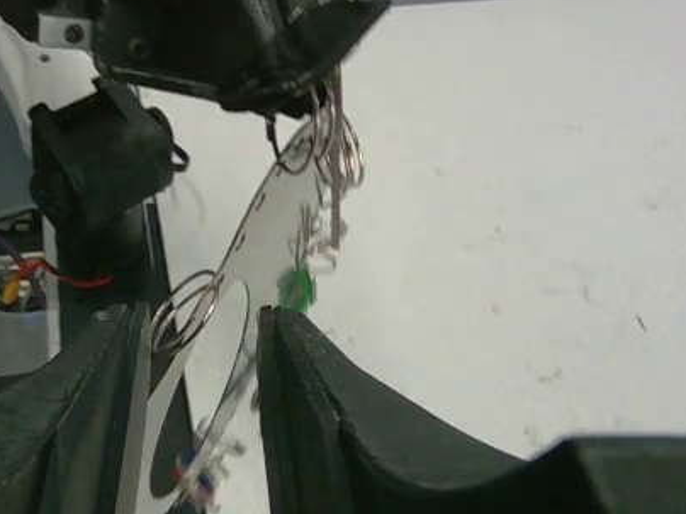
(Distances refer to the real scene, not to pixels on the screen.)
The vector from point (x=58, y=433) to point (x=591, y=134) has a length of 27 inches.
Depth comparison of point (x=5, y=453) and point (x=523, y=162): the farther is point (x=523, y=162).
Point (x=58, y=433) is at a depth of 3 inches.
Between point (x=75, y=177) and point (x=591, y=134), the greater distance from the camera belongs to point (x=591, y=134).
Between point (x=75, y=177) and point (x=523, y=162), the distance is 16 inches.
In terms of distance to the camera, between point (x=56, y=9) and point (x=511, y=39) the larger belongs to point (x=511, y=39).
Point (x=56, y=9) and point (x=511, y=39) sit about 25 inches from each other.
